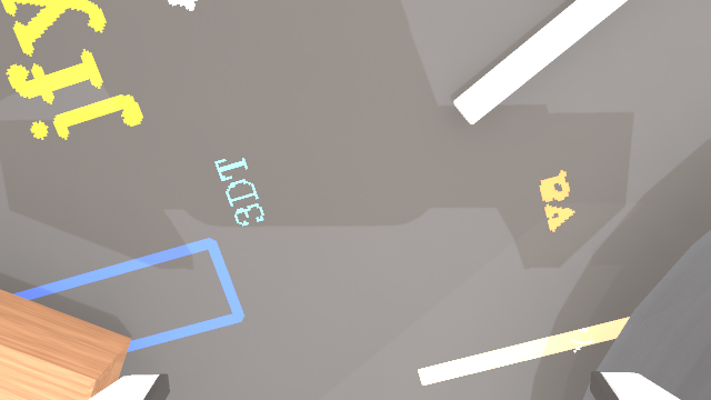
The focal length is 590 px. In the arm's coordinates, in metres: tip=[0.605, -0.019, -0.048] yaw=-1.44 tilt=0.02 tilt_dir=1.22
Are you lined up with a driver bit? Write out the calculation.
Driver bit: pixel (533, 57)
Spot straight below the gripper: (378, 301)
Gap right in the image ≈ 0.035 m
Gap up in the image ≈ 0.062 m
Image right, in the arm's axes = (cos(yaw), sin(yaw)) = (cos(-1.44), sin(-1.44)) = (0.130, -0.991)
Image up, in the arm's axes = (-sin(yaw), cos(yaw)) = (0.991, 0.130)
Move = gap right × image right + gap up × image up = 0.035 × (0.130, -0.991) + 0.062 × (0.991, 0.130) = (0.066, -0.027) m
New position = tip + move = (0.605, -0.019) + (0.066, -0.027) = (0.671, -0.046) m
Length of the move = √(0.066² + (-0.027)²) = 0.071 m
Lined up (within 0.02 m)? 0.071 ≥ 0.02, so no
